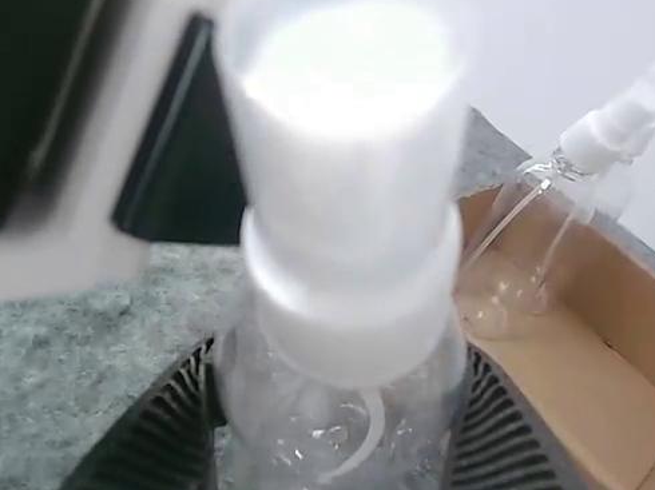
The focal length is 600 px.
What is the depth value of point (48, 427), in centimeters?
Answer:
21.6
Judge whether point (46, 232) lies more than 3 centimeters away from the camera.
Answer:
Yes.
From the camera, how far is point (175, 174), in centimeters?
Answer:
6.8
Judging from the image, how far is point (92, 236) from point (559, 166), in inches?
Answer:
9.3
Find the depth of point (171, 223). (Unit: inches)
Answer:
2.8
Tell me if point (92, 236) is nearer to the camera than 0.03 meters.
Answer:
No.
